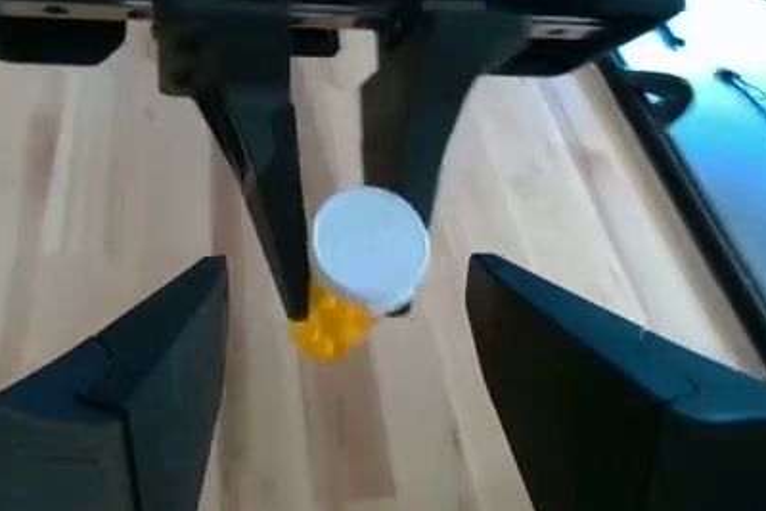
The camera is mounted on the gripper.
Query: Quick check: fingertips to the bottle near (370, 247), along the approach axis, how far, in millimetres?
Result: About 22 millimetres.
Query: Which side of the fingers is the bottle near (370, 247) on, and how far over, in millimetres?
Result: Right 4 millimetres.
